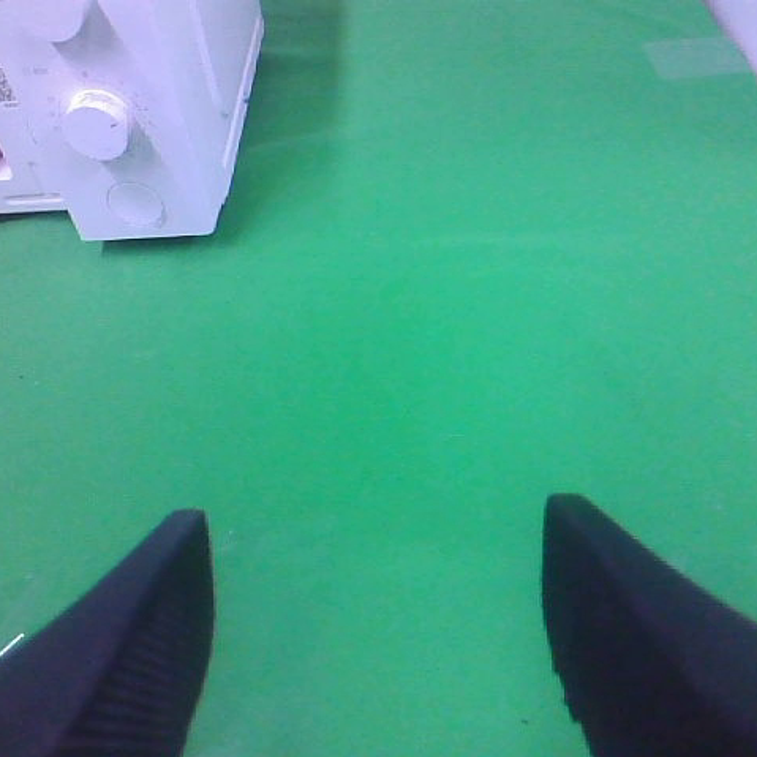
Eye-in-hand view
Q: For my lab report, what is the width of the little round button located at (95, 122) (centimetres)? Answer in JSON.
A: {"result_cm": 3.7}
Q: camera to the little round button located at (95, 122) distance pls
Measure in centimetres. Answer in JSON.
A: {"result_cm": 44.1}
